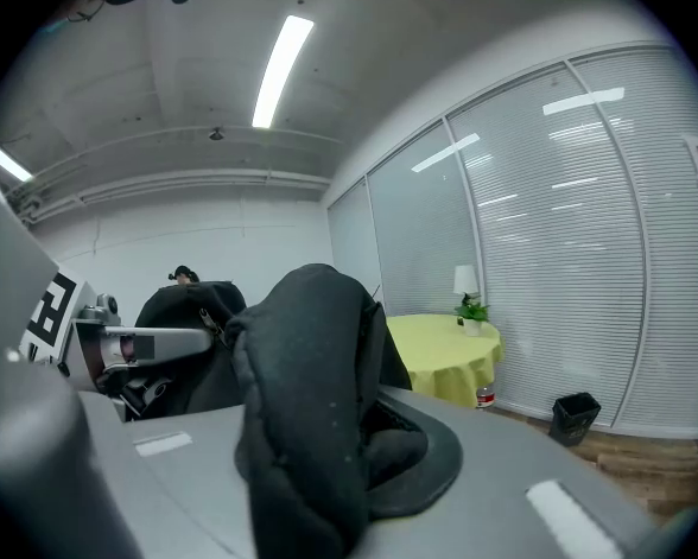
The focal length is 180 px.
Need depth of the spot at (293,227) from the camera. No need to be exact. Roughly 295 cm.
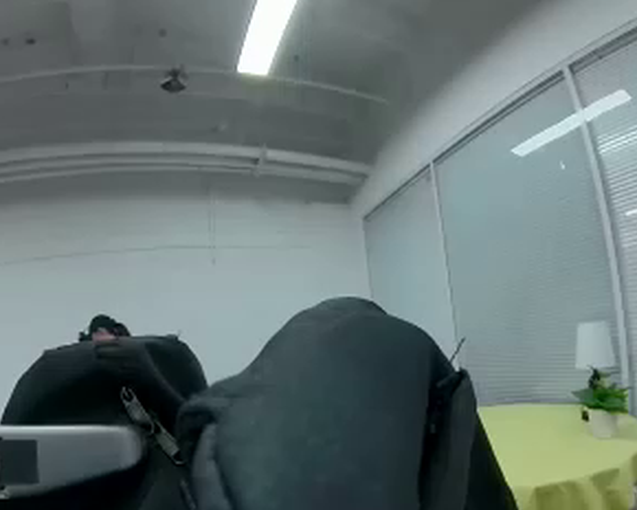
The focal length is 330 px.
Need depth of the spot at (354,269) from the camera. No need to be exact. Roughly 335 cm.
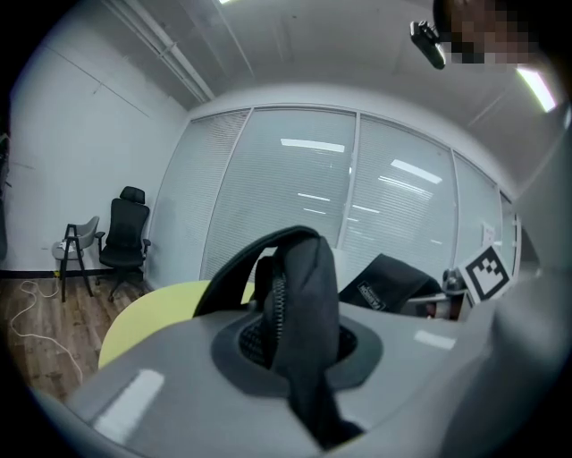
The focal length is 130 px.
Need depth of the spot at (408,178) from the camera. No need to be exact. Roughly 86 cm.
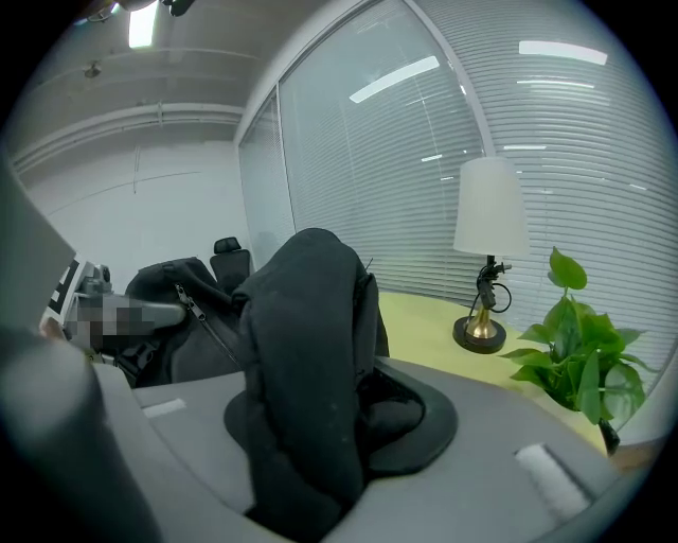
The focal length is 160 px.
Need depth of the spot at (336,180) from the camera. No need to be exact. Roughly 75 cm.
